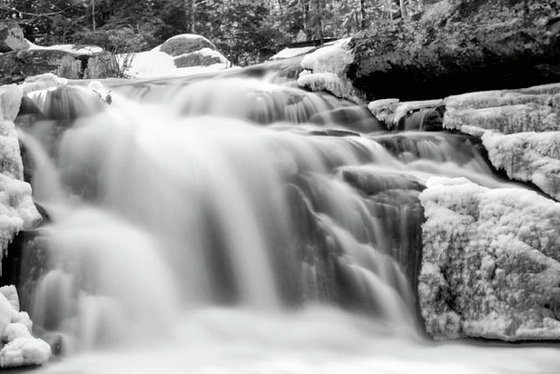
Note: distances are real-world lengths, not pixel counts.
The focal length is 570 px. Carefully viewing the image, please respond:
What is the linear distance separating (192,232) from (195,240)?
9 cm

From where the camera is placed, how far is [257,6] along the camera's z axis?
17830 millimetres

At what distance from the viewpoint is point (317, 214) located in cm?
506

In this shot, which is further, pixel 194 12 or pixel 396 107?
pixel 194 12

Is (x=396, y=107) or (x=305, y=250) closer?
(x=305, y=250)

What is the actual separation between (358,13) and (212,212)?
1609 centimetres

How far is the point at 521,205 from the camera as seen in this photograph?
14.3ft

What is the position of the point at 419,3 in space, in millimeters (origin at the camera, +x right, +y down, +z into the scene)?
(4616, -6058, 18744)

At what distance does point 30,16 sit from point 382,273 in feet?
50.3

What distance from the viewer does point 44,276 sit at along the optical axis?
4314 mm

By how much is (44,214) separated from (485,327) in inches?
148

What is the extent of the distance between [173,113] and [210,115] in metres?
0.56

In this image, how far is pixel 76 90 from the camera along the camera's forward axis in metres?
6.83

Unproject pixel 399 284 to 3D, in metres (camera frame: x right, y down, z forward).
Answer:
(0.96, 0.78, 4.53)

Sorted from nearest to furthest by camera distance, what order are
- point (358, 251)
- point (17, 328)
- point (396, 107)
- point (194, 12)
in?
point (17, 328) < point (358, 251) < point (396, 107) < point (194, 12)

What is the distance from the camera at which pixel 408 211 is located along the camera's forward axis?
187 inches

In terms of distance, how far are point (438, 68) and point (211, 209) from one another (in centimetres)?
352

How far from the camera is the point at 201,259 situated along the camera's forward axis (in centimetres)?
499

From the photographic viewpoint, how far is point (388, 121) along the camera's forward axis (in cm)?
716

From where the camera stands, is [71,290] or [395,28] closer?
[71,290]

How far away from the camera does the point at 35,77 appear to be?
8.65 m

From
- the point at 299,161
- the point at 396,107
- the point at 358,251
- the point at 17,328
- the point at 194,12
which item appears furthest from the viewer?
the point at 194,12

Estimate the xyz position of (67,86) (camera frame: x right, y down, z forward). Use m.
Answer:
(-2.49, -1.18, 6.84)
